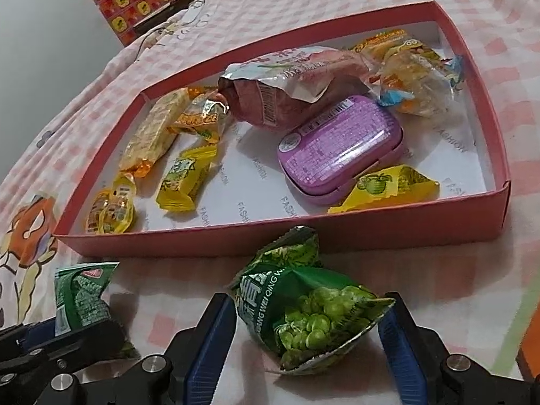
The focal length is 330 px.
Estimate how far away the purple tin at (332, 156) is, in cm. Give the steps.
Real size: about 5.9 cm
Edge pixels: (290, 183), (394, 117)
Apparent size = sqrt((394 - 290)^2 + (183 - 117)^2) = 123 px
Depth = focal length * real size / apparent size = 330 * 5.9 / 123 = 15.8 cm
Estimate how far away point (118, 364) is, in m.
0.150
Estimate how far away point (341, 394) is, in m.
0.108
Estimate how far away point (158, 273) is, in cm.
17.5
